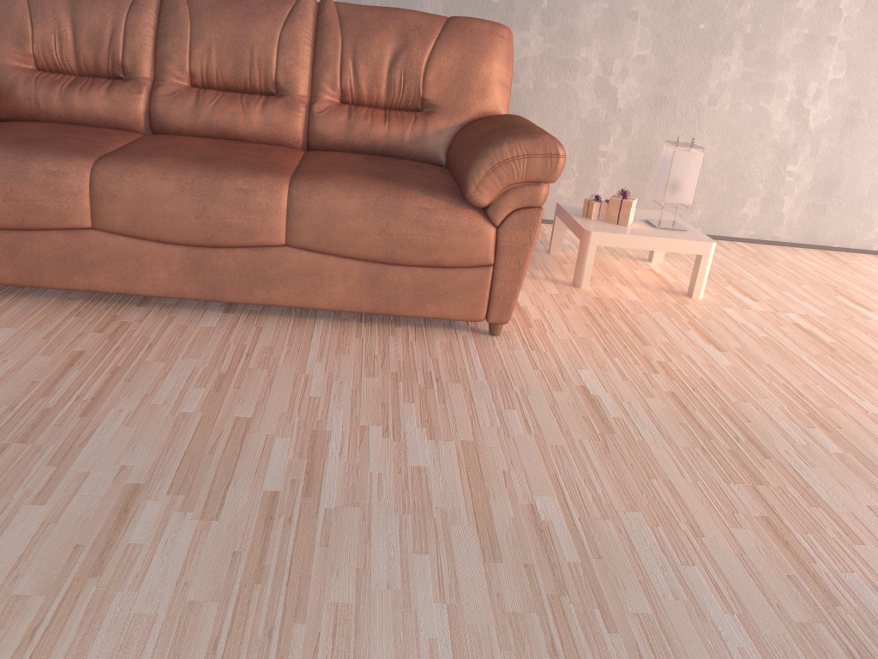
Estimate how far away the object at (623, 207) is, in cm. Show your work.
Edges: (624, 188), (617, 224)
Actual size: about 15.1 cm
Apparent size = sqrt((624 - 617)^2 + (224 - 188)^2) = 37 px
Focal length: about 760 px
Depth = focal length * actual size / apparent size = 760 * 15.1 / 37 = 310.2 cm
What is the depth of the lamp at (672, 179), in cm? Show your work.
Edges: (684, 143), (665, 228)
Actual size: about 36.7 cm
Apparent size = sqrt((684 - 665)^2 + (228 - 143)^2) = 87 px
Depth = focal length * actual size / apparent size = 760 * 36.7 / 87 = 320.6 cm
